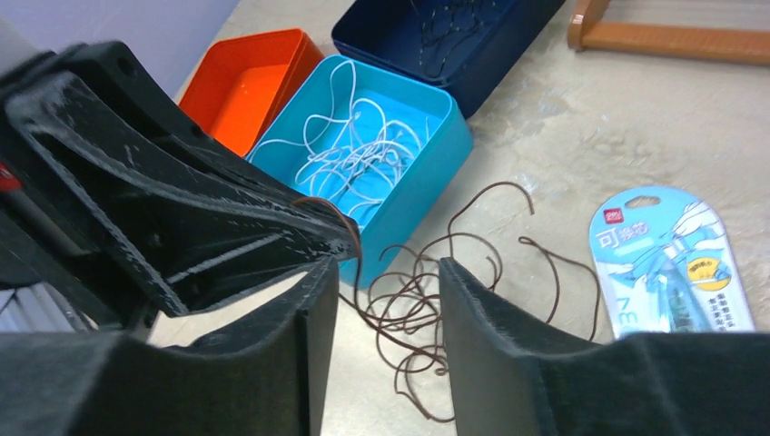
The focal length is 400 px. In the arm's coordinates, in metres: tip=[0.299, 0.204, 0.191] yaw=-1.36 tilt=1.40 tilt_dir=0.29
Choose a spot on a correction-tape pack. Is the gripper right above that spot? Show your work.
Correction-tape pack: at (672, 290)
Where the gripper would land: (494, 346)
Offset right in the image: about 0.117 m
Offset up in the image: about 0.020 m
Image right, in the arm's axes = (cos(yaw), sin(yaw)) = (cos(-1.36), sin(-1.36)) = (0.209, -0.978)
Image up, in the arm's axes = (-sin(yaw), cos(yaw)) = (0.978, 0.209)
Move = offset right * image right + offset up * image up = 0.117 * (0.209, -0.978) + 0.020 * (0.978, 0.209) = (0.044, -0.110) m
Target = tip + move = (0.299, 0.204) + (0.044, -0.110) = (0.343, 0.094) m
Length of the move = sqrt(0.044^2 + (-0.110)^2) = 0.118 m
Lined up (within 0.02 m)? 0.118 >= 0.02, so no
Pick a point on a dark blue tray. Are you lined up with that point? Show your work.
Dark blue tray: at (378, 36)
Where the gripper would land: (494, 346)
Offset right in the image: about -0.089 m
Offset up in the image: about 0.368 m
Image right, in the arm's axes = (cos(yaw), sin(yaw)) = (cos(-1.36), sin(-1.36)) = (0.209, -0.978)
Image up, in the arm's axes = (-sin(yaw), cos(yaw)) = (0.978, 0.209)
Move = offset right * image right + offset up * image up = -0.089 * (0.209, -0.978) + 0.368 * (0.978, 0.209) = (0.341, 0.164) m
Target = tip + move = (0.299, 0.204) + (0.341, 0.164) = (0.640, 0.368) m
Length of the move = sqrt(0.341^2 + 0.164^2) = 0.378 m
Lined up (within 0.02 m)? 0.378 >= 0.02, so no
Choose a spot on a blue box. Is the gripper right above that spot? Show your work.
Blue box: at (415, 104)
Where the gripper would land: (494, 346)
Offset right in the image: about -0.044 m
Offset up in the image: about 0.238 m
Image right, in the arm's axes = (cos(yaw), sin(yaw)) = (cos(-1.36), sin(-1.36)) = (0.209, -0.978)
Image up, in the arm's axes = (-sin(yaw), cos(yaw)) = (0.978, 0.209)
Move = offset right * image right + offset up * image up = -0.044 * (0.209, -0.978) + 0.238 * (0.978, 0.209) = (0.224, 0.093) m
Target = tip + move = (0.299, 0.204) + (0.224, 0.093) = (0.523, 0.297) m
Length of the move = sqrt(0.224^2 + 0.093^2) = 0.243 m
Lined up (within 0.02 m)? 0.243 >= 0.02, so no
